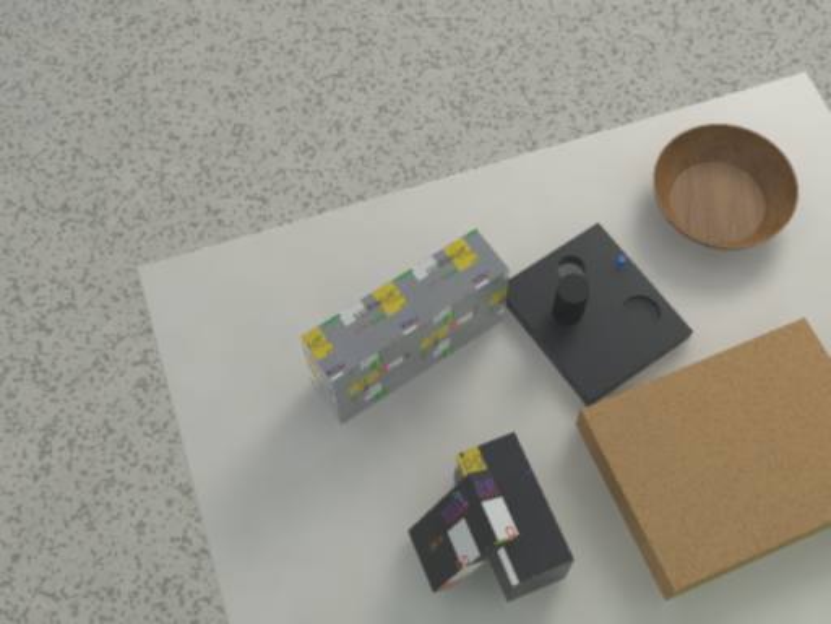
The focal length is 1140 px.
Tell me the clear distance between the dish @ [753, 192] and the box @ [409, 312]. 17.9 centimeters.
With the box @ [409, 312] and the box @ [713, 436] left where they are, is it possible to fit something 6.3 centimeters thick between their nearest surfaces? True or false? True.
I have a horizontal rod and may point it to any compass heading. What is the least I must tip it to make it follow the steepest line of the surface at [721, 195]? 0 degrees.
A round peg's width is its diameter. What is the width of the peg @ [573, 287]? 2.9 centimeters.
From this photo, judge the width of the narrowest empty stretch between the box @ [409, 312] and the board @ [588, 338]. 1.2 centimeters.
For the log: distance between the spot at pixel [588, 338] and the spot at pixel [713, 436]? 14.3 centimeters.
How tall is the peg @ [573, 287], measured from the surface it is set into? 4.9 centimeters.
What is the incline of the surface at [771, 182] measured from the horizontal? 51 degrees.
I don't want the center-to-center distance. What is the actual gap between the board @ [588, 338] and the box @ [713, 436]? 1.0 centimeters.
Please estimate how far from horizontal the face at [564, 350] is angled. 1 degree.
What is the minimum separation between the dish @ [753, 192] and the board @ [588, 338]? 5.0 centimeters.
